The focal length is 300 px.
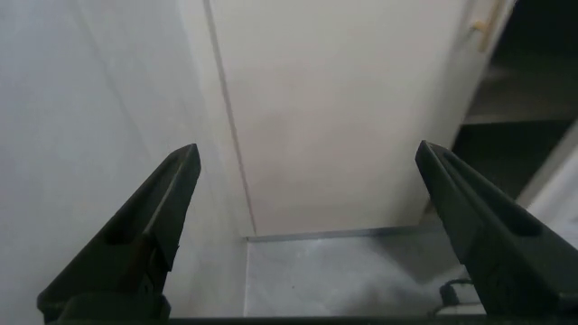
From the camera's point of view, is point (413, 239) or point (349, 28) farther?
point (413, 239)

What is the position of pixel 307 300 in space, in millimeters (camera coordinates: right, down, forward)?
(46, 330, 716)

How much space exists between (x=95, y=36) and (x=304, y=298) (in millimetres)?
695

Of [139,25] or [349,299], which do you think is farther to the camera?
[349,299]

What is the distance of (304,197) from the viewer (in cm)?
63.1

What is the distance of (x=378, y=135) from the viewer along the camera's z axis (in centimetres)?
52.8

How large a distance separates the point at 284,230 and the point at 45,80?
23.99 inches

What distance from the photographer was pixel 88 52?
0.172 metres

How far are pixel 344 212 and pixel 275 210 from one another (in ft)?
0.521

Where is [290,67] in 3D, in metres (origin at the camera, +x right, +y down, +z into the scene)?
(0.003, -0.143, 0.428)

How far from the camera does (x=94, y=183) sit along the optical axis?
0.178 m

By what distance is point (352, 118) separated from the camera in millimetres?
499

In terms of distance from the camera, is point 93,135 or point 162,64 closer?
point 93,135

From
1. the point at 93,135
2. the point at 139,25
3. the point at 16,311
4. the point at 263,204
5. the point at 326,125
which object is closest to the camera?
the point at 16,311

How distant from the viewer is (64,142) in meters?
0.154

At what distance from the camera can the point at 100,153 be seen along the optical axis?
18.4 centimetres

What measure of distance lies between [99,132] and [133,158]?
4.1cm

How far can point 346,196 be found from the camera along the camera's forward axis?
63.7 centimetres

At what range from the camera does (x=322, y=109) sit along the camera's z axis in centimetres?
48.3

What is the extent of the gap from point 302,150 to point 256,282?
1.319ft

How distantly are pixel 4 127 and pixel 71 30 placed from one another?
68 mm

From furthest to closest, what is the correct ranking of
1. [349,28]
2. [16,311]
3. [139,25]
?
[349,28], [139,25], [16,311]

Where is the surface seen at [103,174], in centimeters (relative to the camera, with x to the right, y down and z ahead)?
(-11.8, 0.6, 18.7)
